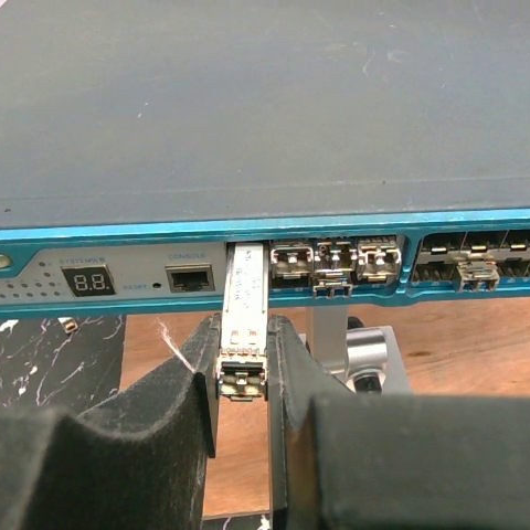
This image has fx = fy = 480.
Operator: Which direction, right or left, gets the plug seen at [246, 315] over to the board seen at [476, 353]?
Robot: right
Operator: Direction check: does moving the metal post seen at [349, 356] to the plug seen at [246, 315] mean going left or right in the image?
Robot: left
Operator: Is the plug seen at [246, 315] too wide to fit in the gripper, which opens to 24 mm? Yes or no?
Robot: no
